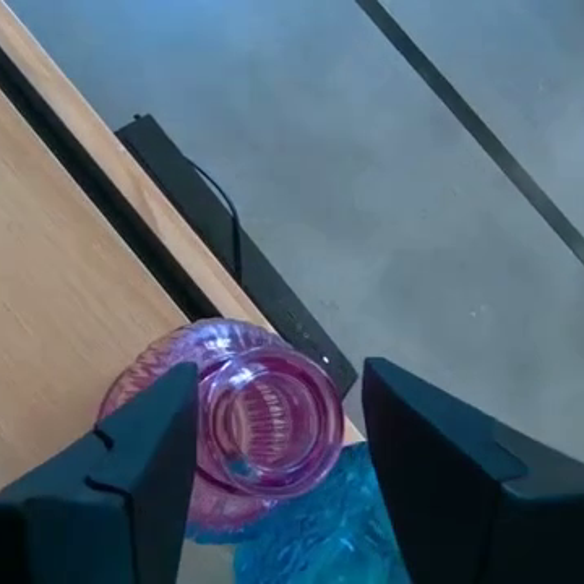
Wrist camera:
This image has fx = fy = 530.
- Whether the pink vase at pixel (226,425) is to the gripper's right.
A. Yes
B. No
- B.
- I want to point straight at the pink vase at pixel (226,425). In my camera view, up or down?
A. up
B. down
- B.
